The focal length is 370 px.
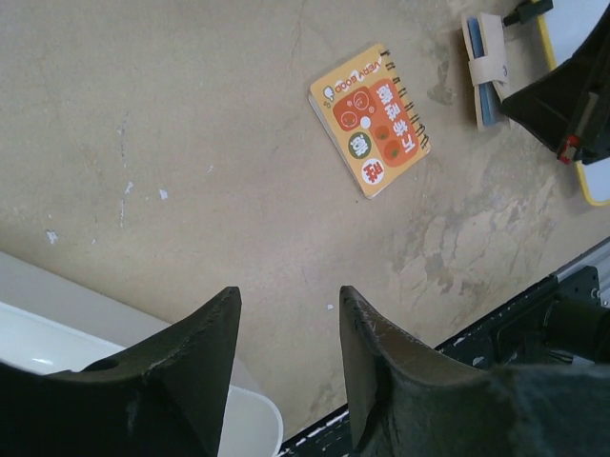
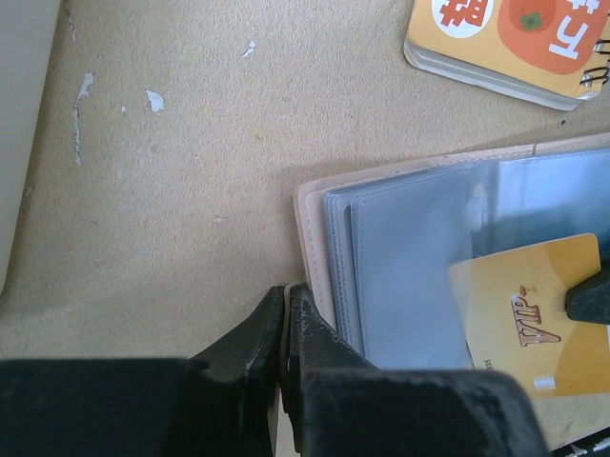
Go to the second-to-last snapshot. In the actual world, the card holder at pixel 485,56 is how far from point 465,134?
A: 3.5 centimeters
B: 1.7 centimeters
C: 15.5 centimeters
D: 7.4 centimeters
D
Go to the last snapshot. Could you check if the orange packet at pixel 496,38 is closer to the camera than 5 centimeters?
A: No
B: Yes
A
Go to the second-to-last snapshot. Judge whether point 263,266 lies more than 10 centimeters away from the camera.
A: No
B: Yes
B
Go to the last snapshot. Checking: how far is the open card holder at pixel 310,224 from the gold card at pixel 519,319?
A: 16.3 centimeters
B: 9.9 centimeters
B
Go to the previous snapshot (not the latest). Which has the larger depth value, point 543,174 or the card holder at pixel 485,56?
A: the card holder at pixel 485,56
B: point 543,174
B
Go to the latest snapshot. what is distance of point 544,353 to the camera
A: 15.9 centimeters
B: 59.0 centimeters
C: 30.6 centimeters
A
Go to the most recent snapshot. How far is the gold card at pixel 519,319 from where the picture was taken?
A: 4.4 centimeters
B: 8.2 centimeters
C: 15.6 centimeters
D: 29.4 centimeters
C
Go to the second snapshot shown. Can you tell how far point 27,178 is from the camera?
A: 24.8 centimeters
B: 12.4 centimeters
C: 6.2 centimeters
B
